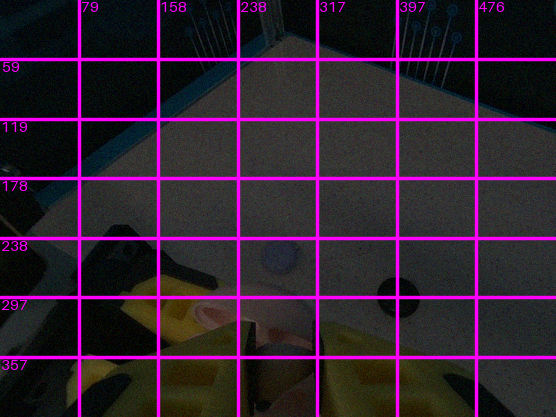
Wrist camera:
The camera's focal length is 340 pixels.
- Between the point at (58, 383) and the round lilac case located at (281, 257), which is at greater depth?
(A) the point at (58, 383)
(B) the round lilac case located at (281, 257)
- B
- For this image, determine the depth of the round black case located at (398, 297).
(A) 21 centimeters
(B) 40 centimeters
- B
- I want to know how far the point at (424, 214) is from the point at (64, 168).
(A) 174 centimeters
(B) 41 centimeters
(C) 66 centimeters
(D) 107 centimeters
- C
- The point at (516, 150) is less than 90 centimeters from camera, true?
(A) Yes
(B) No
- A
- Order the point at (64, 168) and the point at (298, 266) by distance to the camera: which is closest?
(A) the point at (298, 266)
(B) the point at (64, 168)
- A
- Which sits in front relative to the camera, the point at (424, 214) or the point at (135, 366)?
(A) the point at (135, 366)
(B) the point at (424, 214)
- A
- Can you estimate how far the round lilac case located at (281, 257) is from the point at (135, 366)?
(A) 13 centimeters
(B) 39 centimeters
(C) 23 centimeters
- B
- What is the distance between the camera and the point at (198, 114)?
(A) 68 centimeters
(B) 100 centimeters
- A
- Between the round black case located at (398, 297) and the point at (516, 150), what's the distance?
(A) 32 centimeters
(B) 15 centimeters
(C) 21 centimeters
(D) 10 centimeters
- A
